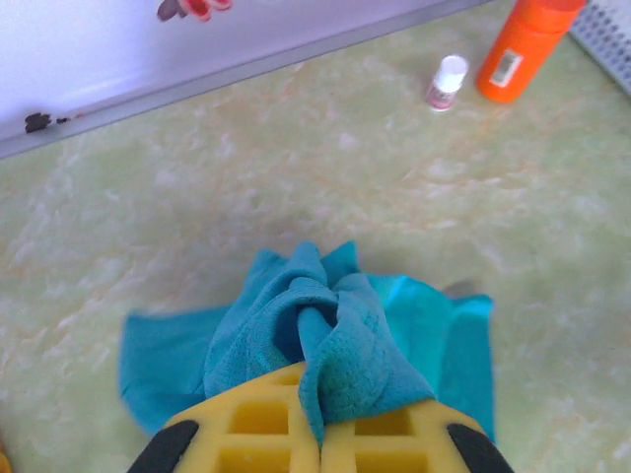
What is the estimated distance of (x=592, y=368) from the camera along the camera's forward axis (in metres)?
0.316

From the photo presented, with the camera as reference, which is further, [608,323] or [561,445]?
[608,323]

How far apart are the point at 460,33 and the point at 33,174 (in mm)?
489

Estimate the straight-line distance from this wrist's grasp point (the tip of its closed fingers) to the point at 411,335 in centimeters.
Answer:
21.1

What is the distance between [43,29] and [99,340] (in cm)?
27.3

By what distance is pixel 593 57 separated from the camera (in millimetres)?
441

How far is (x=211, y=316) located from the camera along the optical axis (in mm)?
312

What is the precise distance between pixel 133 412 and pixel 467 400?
25.0 cm

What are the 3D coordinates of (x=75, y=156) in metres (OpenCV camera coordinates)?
(-0.240, -0.080, 0.384)

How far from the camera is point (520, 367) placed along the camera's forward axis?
315 millimetres

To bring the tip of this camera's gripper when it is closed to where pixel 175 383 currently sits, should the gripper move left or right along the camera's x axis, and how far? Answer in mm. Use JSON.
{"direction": "left", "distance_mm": 105}

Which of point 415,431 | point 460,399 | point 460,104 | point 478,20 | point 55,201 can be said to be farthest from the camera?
point 478,20

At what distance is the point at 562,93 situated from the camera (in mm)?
423

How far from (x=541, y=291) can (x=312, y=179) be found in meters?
0.231

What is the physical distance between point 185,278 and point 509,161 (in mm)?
333

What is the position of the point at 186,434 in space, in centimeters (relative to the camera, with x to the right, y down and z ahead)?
(-2.0, 3.1, 6.1)

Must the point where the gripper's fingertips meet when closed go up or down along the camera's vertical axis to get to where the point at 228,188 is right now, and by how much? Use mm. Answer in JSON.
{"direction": "up", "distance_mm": 75}

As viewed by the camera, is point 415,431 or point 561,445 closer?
point 415,431

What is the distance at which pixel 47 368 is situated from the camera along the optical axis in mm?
309

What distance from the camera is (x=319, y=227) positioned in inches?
14.13

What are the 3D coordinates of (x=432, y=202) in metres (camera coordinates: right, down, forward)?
(0.112, -0.032, 0.370)

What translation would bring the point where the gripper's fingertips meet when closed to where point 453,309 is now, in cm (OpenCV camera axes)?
(11.1, 3.1, 22.1)

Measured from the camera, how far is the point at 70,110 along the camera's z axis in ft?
1.344

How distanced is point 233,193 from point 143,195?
0.281ft

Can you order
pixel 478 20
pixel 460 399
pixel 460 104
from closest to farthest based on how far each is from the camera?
pixel 460 399 < pixel 460 104 < pixel 478 20

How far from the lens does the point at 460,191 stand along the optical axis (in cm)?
37.5

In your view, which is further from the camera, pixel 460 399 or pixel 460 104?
pixel 460 104
